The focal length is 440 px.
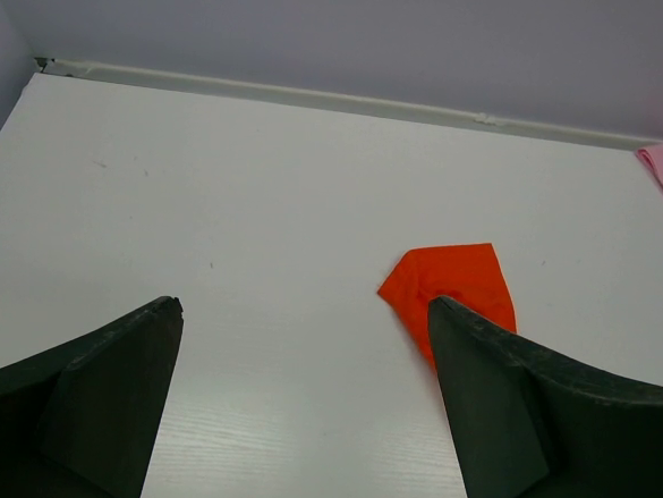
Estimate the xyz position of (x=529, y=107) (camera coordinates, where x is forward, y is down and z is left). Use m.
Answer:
(0.602, -0.191, -0.267)

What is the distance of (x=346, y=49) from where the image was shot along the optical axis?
0.552m

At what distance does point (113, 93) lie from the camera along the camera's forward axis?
561 millimetres

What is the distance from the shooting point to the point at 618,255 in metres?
0.515

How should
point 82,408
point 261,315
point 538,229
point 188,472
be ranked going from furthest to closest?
point 538,229, point 261,315, point 188,472, point 82,408

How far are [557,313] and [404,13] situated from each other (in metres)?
0.372

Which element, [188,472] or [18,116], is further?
[18,116]

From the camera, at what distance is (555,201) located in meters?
0.545

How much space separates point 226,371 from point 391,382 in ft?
0.507

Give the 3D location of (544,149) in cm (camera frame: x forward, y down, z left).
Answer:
(58.7, -13.1, -28.0)

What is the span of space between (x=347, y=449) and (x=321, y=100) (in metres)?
0.433

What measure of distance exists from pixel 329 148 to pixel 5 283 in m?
0.376

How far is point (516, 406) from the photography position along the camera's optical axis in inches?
3.31

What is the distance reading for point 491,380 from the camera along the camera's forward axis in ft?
0.315

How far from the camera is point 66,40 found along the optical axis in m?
0.572

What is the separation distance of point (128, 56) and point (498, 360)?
25.43 inches

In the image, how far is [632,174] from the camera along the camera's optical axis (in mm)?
580

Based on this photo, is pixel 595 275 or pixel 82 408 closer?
pixel 82 408

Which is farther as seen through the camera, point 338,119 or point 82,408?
point 338,119

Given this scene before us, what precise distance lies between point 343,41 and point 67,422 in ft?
1.791

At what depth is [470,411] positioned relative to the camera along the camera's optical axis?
0.110 m

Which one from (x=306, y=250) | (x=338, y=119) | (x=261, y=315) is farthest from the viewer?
(x=338, y=119)

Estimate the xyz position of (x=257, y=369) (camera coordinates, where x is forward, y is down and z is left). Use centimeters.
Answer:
(40.9, 11.2, 6.9)
